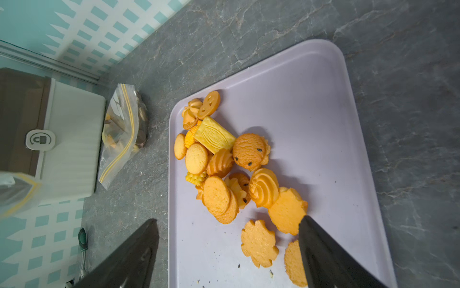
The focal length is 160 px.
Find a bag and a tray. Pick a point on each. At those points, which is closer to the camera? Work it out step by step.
Bag: pixel (127, 121), depth: about 29.9 cm
Tray: pixel (288, 100), depth: about 19.1 cm
Comparison: 19.1 < 29.9
Closer: tray
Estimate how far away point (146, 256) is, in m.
0.085
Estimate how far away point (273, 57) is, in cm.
19.9
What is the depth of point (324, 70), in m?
0.170
